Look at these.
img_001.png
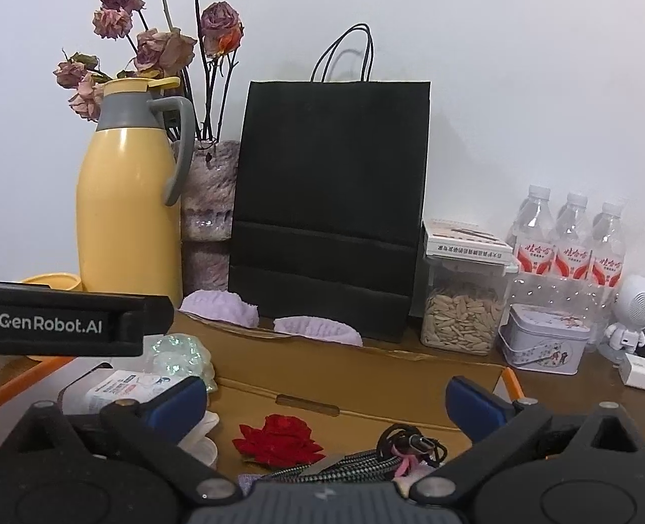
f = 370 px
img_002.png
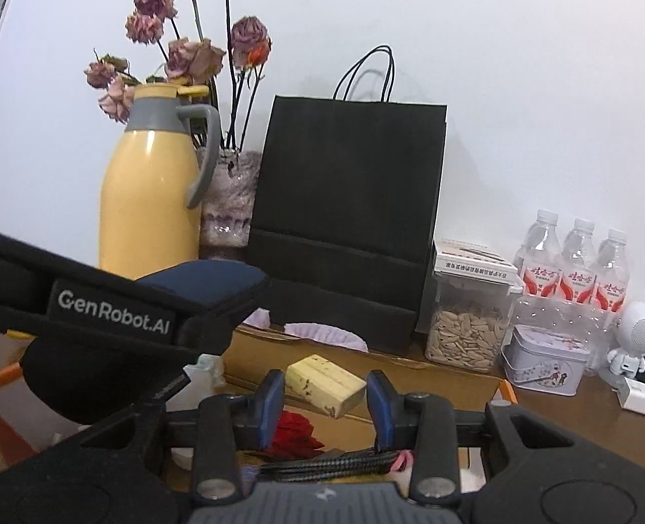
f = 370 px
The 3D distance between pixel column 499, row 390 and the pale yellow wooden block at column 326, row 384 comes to 0.202 m.
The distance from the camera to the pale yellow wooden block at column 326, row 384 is 0.134 m.
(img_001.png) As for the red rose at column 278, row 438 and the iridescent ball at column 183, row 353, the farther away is the iridescent ball.
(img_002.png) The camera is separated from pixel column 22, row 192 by 0.929 m.
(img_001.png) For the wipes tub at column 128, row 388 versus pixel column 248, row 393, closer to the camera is the wipes tub at column 128, row 388.
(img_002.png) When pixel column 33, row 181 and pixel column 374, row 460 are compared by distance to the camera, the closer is pixel column 374, row 460.
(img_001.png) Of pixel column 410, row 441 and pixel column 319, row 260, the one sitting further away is pixel column 319, row 260.
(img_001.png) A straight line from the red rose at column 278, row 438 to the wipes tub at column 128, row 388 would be 0.104 m long.
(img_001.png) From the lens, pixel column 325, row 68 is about 0.526 m away.
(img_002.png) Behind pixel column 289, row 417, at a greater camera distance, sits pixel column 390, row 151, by 0.196 m.
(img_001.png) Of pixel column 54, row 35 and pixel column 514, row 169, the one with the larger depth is pixel column 54, row 35.
